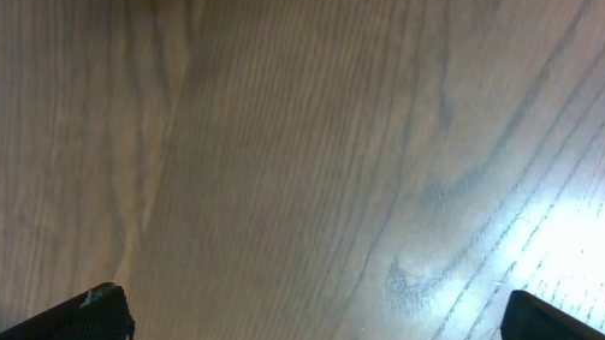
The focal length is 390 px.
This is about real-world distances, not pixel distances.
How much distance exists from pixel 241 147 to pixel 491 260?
0.192m

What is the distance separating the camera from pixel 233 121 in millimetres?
272

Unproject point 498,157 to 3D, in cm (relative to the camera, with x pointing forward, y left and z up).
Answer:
(25.5, -13.0, 0.8)

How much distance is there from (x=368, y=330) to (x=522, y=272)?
118 mm

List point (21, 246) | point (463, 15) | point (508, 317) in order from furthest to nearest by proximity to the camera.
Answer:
point (21, 246)
point (463, 15)
point (508, 317)

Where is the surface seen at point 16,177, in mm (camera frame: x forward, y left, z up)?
(302, 220, -6)

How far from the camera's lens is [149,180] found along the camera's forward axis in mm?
288

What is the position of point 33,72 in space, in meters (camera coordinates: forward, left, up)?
(0.284, 0.194, 0.070)

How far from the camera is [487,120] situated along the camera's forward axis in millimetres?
251

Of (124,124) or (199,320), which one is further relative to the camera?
(199,320)

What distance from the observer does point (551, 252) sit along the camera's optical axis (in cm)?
26.2

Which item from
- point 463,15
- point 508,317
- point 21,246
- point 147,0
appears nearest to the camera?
point 508,317

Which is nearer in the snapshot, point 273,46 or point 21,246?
point 273,46

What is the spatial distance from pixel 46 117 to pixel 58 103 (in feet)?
0.048

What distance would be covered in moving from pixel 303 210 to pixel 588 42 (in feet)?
0.688

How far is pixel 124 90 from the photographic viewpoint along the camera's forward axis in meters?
0.278

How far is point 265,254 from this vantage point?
28.8cm

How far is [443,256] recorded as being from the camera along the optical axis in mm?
271

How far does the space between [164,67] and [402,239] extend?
0.204 metres

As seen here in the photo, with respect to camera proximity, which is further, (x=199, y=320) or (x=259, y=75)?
(x=199, y=320)

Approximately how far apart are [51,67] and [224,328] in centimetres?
23.1

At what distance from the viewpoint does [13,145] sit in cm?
29.7

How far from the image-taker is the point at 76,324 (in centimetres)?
7.7
